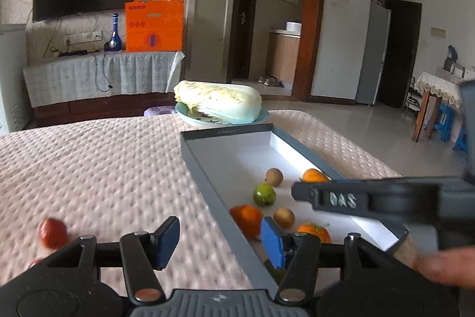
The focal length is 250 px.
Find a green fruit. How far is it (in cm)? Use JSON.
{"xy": [264, 194], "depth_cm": 28.7}
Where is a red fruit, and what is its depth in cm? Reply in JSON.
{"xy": [53, 233], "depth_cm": 20.1}
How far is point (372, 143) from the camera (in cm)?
190.8
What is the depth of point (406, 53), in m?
2.89
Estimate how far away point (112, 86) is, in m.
1.58
